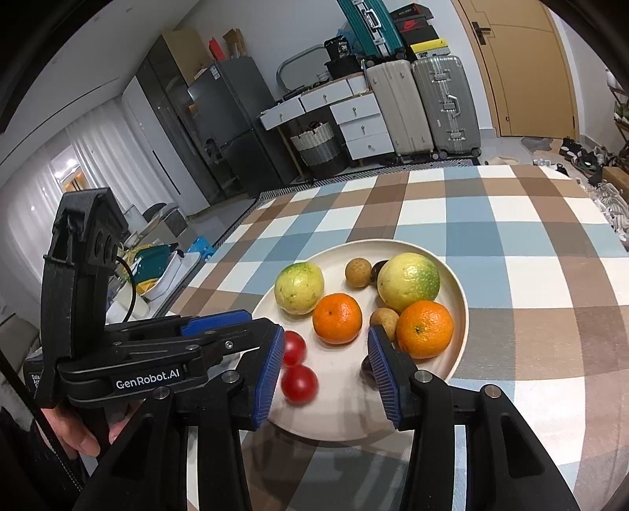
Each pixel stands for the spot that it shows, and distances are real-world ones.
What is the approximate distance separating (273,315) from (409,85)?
5.398ft

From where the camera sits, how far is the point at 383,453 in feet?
0.409

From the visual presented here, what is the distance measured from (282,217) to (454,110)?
4.776ft

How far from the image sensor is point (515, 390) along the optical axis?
0.372 feet

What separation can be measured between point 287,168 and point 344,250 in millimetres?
2127

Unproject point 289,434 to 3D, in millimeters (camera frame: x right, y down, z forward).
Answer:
(-29, 127, 158)

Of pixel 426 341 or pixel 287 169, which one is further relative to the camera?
pixel 287 169

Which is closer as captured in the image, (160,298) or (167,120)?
(160,298)

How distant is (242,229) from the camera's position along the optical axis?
515mm

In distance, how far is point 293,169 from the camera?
7.117 feet

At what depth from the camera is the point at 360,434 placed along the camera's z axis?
0.398ft

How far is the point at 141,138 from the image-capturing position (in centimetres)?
225.0

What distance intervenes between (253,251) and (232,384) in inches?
14.12

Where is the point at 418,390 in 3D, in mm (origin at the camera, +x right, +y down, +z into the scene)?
(31, 39, 70)

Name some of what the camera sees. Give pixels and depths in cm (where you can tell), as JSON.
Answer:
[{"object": "plate", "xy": [460, 299], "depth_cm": 16.2}, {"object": "tomato", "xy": [299, 384], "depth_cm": 15.7}, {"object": "dark cherry", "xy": [366, 368]}]

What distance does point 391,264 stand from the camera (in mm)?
182

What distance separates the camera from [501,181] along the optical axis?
286 millimetres

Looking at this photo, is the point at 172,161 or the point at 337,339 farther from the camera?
the point at 172,161
